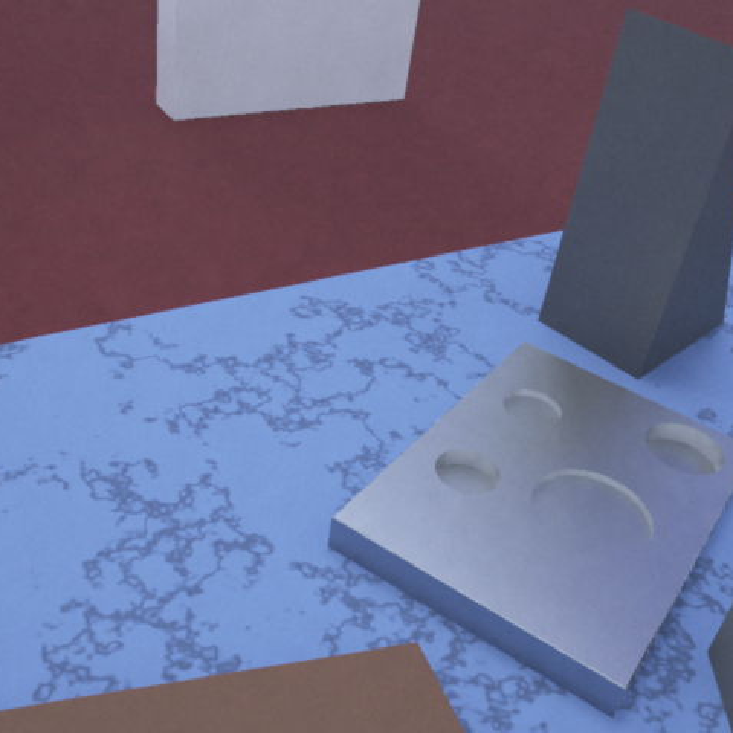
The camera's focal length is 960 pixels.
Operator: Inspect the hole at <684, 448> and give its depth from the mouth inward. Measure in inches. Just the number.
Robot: 0.4
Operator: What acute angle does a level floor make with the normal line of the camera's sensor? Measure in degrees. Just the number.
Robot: 35
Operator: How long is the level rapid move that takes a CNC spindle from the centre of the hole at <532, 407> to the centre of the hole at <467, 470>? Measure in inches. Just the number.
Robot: 2.2
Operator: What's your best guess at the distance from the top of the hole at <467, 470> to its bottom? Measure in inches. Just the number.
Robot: 0.3
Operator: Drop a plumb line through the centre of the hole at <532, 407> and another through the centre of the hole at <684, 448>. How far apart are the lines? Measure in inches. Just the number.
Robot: 2.6
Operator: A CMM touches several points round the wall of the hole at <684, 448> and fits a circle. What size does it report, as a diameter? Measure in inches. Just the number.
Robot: 1.3
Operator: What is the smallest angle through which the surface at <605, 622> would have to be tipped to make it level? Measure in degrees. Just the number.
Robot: 0
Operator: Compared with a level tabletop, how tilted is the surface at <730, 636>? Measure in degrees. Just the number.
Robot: 90
